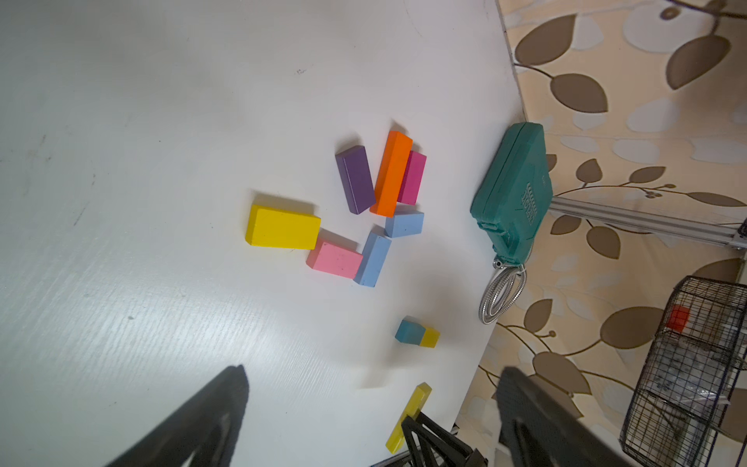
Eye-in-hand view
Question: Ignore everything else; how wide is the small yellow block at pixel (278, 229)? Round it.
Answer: 3 cm.

